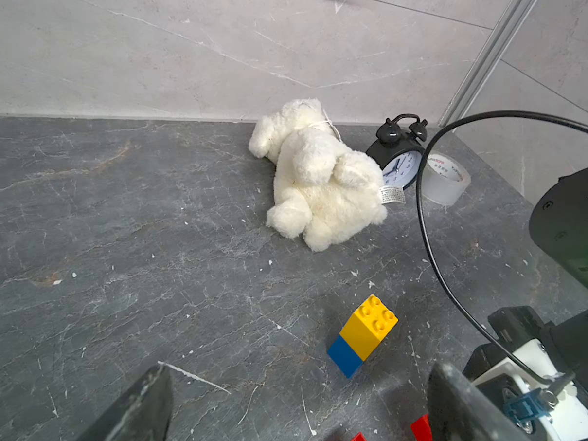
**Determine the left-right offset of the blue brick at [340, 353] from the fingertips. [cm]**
4.2 centimetres right

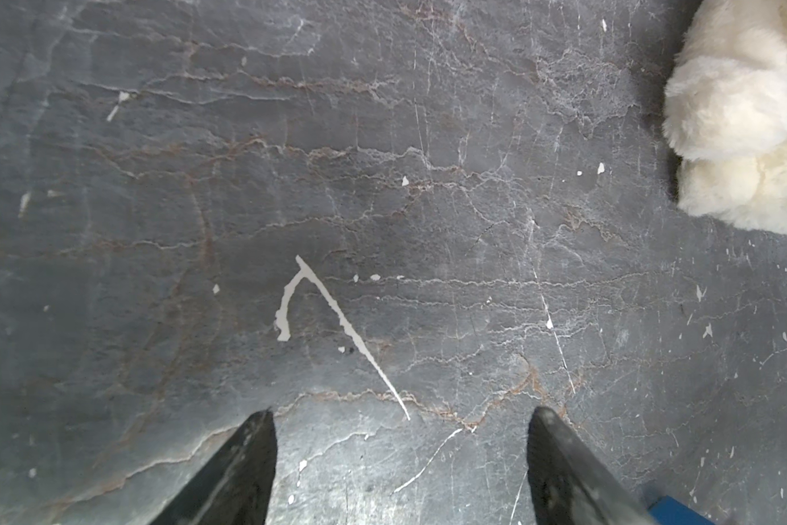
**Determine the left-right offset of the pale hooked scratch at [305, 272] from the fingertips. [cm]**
3.1 centimetres left

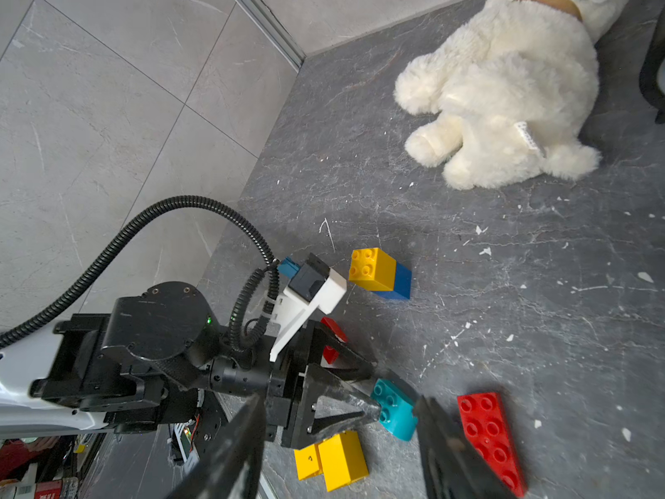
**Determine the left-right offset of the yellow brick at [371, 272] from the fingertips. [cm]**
2.4 centimetres right

